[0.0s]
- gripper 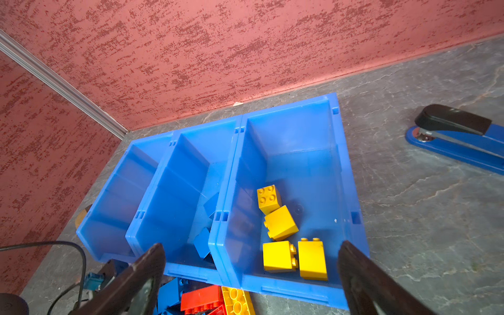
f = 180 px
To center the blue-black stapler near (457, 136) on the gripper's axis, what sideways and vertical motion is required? 10.9 in to the right and 0.1 in up.
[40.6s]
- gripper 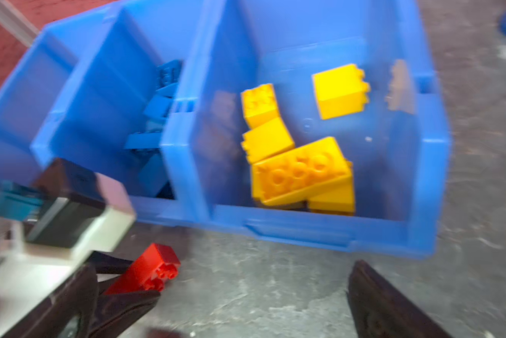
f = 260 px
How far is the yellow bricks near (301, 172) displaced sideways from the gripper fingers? 2.4 in to the right.
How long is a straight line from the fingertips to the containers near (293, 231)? 4.0 in.
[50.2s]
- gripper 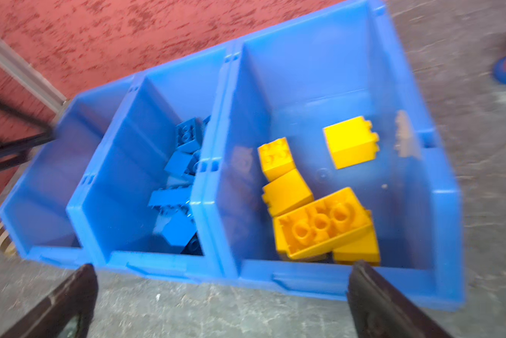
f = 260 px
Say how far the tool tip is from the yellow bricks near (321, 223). 5.4 in.
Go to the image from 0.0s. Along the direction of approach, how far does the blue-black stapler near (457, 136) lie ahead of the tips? 6.3 in.
